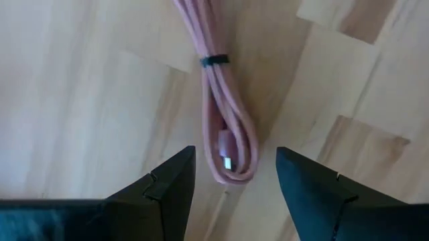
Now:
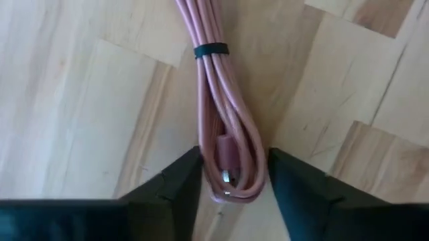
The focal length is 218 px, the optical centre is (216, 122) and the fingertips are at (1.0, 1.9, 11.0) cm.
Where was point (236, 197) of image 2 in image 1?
[235, 179]
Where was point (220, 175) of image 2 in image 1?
[222, 162]
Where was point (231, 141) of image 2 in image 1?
[230, 135]
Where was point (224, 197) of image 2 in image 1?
[226, 180]
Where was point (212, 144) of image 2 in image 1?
[215, 139]
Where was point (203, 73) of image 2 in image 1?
[207, 81]
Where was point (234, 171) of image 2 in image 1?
[233, 158]
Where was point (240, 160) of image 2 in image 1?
[237, 152]
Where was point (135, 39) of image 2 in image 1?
[152, 49]
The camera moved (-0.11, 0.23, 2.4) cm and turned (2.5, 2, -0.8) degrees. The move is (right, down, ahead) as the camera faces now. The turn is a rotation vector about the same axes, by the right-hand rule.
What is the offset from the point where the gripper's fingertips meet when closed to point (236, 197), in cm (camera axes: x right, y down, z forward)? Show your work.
In image 1: (235, 179)
Lens distortion: small, but the parallax is too slight for a reliable depth
Depth by eye ≈ 9.4 cm
Right of the camera = (x − centre x) × depth / focal length = (236 − 216) × 9.4 / 218 = 0.9 cm
Down from the camera = (y − centre y) × depth / focal length = (197 − 122) × 9.4 / 218 = 3.2 cm
From the fingertips = (right, down, depth) − fingertips = (0.9, 3.2, 9.4) − (1.0, 1.9, 11.0) = (-0.1, 1.3, -1.6) cm
Between the fingers? yes
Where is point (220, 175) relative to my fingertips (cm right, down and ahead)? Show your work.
In image 1: (222, 162)
Lens distortion: small
With the camera's turn undone = (222, 162) rotated by (-2.5, -2, 0.8) degrees = (214, 172)
Parallax in x = 214 − 220 = -6 px, too small to triangulate
Depth by eye ≈ 9.6 cm
Right of the camera = (x − centre x) × depth / focal length = (220 − 216) × 9.6 / 218 = 0.2 cm
Down from the camera = (y − centre y) × depth / focal length = (175 − 122) × 9.6 / 218 = 2.3 cm
From the fingertips = (right, down, depth) − fingertips = (0.2, 2.3, 9.6) − (1.0, 1.9, 11.0) = (-0.8, 0.4, -1.4) cm
Between the fingers? yes
